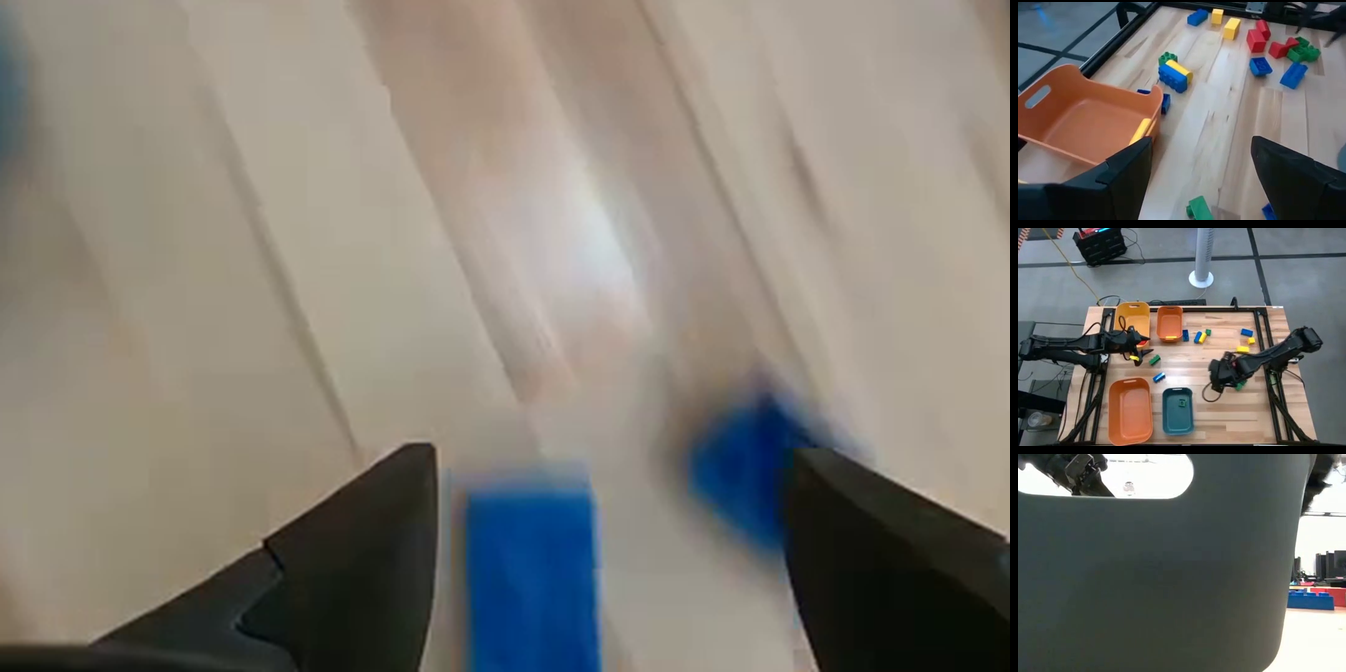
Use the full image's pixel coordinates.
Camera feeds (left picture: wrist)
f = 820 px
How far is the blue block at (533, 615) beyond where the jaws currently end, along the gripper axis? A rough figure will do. About 66 millimetres.
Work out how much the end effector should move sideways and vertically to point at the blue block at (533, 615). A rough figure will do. Translate 8 millimetres to the left and 76 millimetres down.
